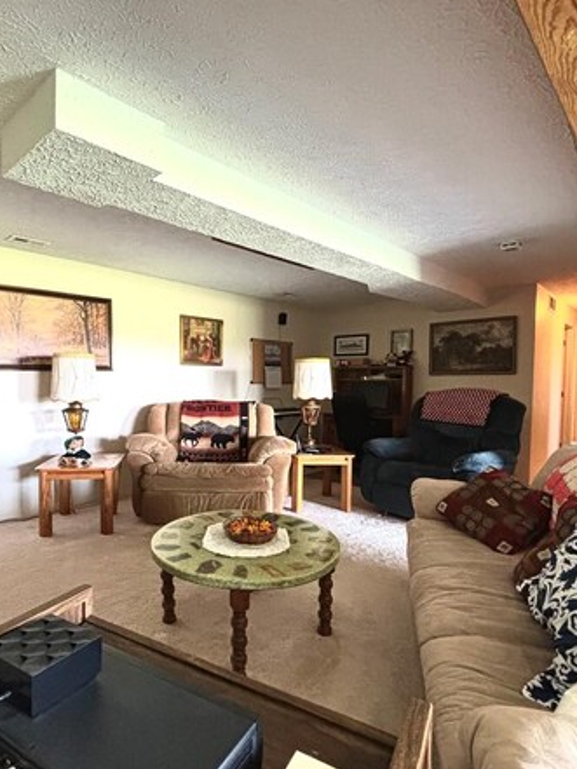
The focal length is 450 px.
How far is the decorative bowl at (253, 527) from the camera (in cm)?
189.4
